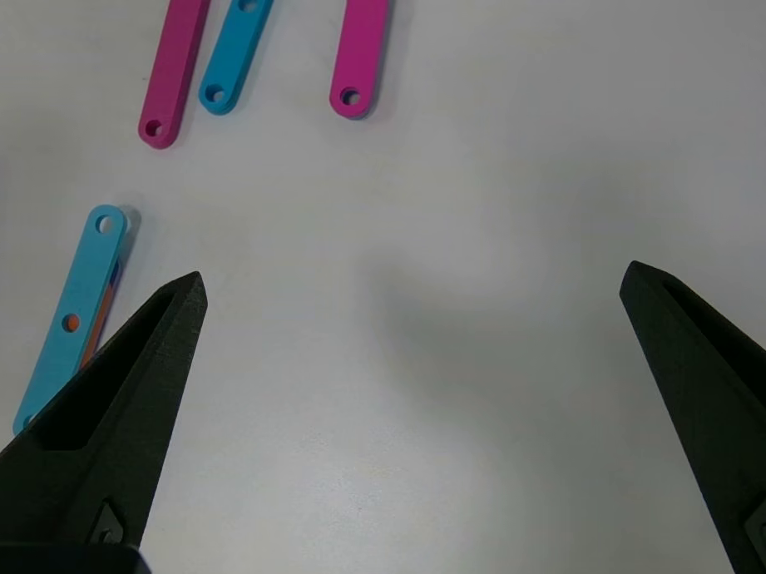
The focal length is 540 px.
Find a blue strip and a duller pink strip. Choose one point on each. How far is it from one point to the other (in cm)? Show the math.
Blue strip: pixel (92, 267), depth ≈ 25.9 cm
Duller pink strip: pixel (363, 38), depth ≈ 25.4 cm
Gap in the image plane ≈ 16.9 cm
Depth gap = 25.9 - 25.4 = 0.5 cm
Straight-line distance = √(gap in the image plane² + depth gap²) = √(16.9² + 0.5²) = 16.9 cm
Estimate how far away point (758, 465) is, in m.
0.08
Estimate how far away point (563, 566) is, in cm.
22.1
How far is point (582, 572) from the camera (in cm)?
21.9
